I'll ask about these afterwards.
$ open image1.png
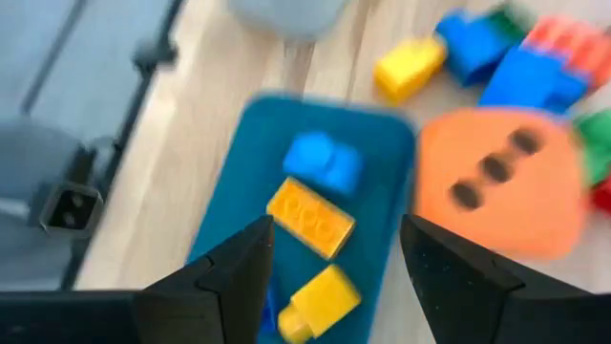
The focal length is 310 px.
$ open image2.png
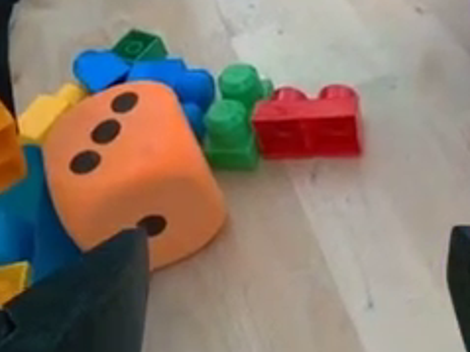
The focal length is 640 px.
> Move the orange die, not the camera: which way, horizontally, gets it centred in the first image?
left
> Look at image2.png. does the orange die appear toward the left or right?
left
